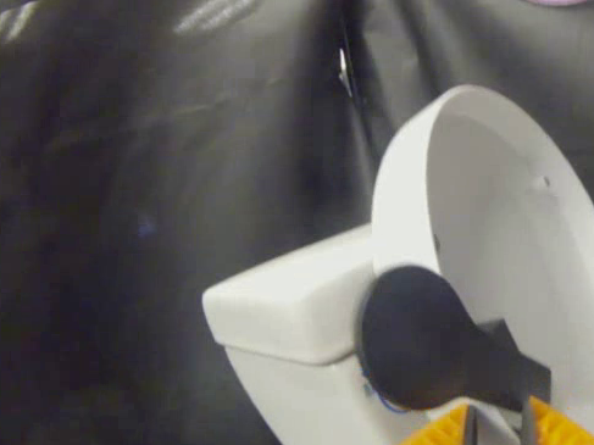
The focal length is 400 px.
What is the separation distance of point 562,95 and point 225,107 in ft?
1.70

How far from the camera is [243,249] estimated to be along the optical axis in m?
0.51

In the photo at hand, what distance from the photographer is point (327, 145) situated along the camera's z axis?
586 mm

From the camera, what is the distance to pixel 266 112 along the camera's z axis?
54.6 centimetres

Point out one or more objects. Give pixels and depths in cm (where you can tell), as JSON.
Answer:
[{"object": "cistern", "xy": [288, 305], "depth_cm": 15.1}, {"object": "white toilet lid", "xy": [508, 244]}, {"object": "black handle", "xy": [440, 350]}, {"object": "black cloth wall", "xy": [135, 171]}]

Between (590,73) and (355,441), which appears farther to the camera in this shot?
(590,73)

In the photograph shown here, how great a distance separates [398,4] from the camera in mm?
638

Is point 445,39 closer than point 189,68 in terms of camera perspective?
No

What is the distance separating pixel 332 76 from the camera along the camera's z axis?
0.62 meters

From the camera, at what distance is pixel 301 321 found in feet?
0.49

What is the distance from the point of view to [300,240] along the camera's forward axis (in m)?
0.53

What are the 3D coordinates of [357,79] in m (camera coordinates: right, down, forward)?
(0.082, -0.277, 0.650)

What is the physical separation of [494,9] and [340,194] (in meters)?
0.47

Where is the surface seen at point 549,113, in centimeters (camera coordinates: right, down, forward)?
(38.5, -21.7, 53.4)

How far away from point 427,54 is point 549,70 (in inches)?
8.53

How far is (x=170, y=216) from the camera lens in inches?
20.03

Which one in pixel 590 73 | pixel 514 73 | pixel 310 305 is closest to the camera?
pixel 310 305

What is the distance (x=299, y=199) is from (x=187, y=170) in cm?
16.3
